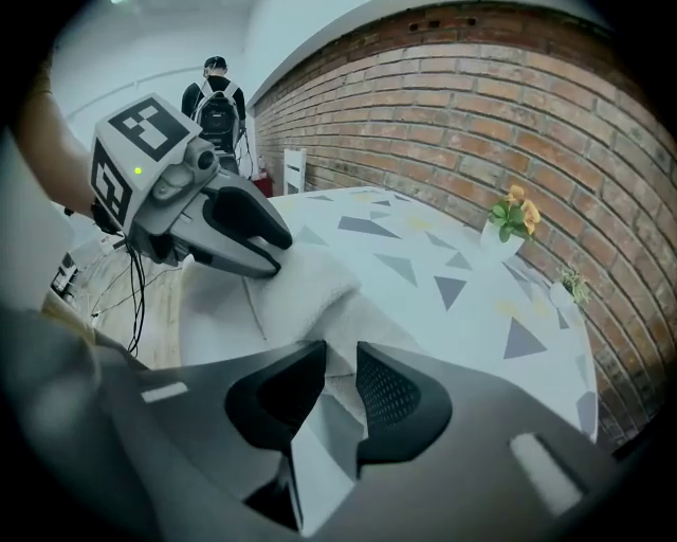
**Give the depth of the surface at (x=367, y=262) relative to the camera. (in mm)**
210mm.

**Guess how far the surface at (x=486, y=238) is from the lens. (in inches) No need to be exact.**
10in.

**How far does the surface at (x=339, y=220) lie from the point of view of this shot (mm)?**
303mm.

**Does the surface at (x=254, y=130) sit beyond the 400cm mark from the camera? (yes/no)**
No.

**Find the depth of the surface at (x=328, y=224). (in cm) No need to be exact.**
28cm.

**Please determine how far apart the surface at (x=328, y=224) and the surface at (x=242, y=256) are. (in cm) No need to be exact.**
19cm.

